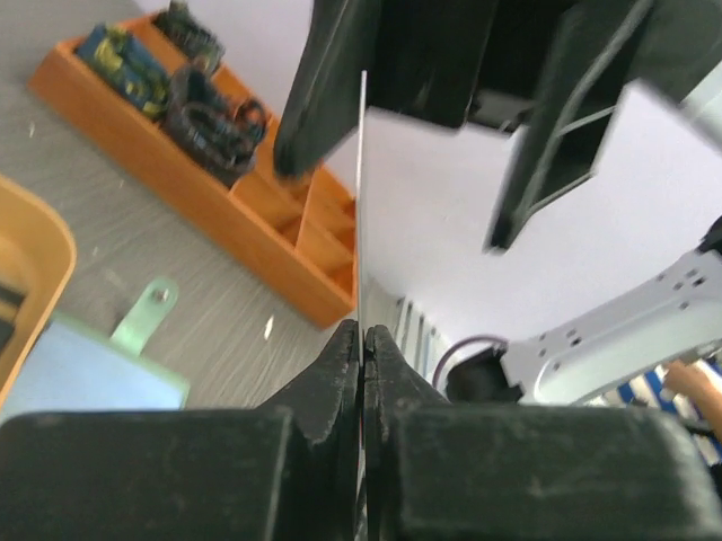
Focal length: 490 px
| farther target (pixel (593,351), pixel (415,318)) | pixel (415,318) |
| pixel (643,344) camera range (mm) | 394 |
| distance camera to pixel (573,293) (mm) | 743 |
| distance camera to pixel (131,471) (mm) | 32 |
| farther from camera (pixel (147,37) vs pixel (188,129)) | pixel (147,37) |
